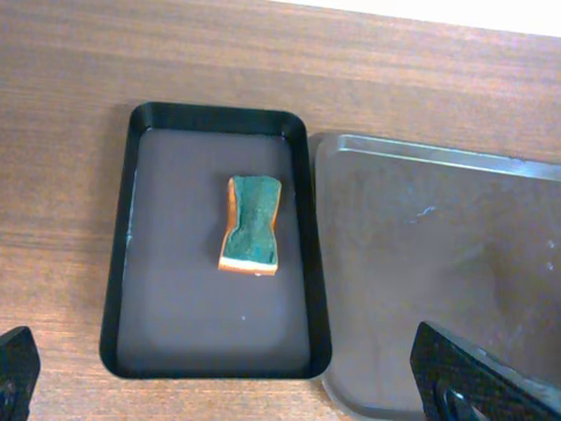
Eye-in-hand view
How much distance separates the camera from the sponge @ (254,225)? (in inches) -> It's roughly 14.3 inches from the lens.
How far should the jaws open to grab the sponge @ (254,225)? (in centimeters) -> 4.6 centimeters
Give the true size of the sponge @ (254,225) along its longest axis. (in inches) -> I'd put the sponge @ (254,225) at 3.9 inches.
